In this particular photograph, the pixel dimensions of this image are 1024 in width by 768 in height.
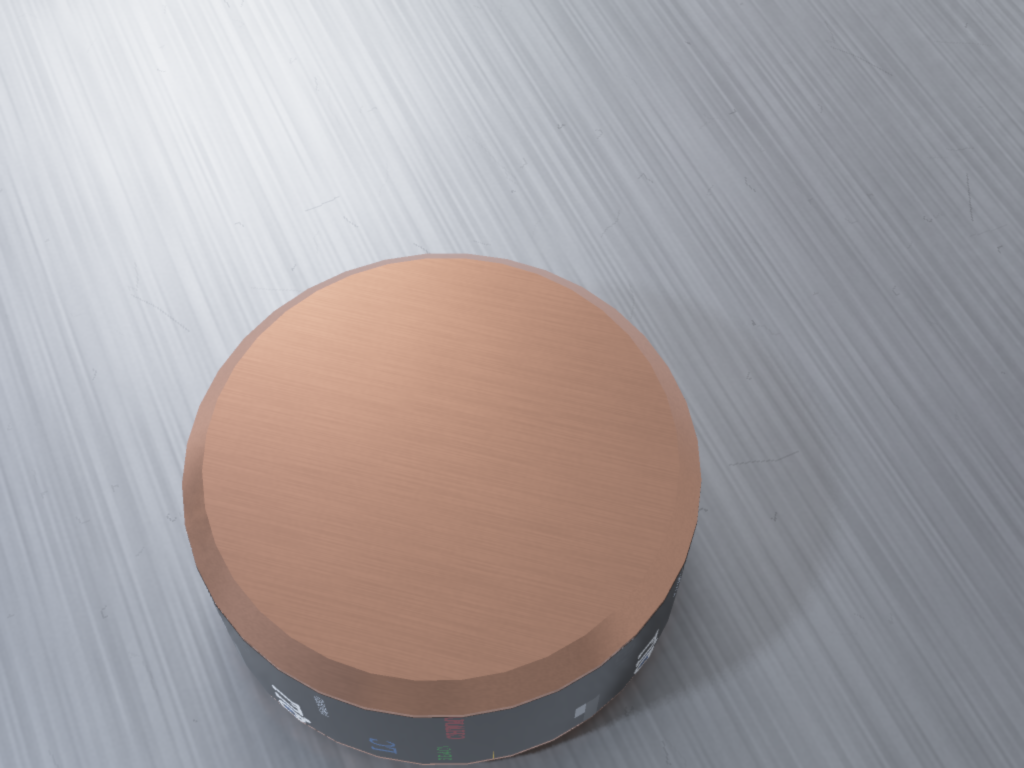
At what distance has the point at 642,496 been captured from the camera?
216 mm

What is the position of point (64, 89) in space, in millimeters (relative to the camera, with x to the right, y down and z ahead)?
(-101, -66, 306)

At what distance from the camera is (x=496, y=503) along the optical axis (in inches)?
8.47

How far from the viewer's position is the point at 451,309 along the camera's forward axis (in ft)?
0.77

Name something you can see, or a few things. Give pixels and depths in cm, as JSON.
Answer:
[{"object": "can", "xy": [443, 505], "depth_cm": 21.5}]

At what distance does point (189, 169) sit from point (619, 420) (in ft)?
0.41

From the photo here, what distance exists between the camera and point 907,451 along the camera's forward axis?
260 mm

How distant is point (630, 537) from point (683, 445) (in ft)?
0.06

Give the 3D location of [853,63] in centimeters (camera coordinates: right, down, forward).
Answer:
(7.8, -7.4, 31.2)

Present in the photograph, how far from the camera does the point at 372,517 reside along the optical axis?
0.702ft

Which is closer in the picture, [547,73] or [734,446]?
[734,446]

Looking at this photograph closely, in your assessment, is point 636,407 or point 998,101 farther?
point 998,101

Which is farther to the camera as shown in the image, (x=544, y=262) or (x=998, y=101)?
(x=998, y=101)

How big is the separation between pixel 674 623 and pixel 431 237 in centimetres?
9.7

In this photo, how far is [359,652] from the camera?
203 millimetres

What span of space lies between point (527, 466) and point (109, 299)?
107 mm

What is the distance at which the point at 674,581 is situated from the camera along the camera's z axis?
0.702ft

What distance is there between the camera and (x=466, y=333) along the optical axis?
23.2 cm
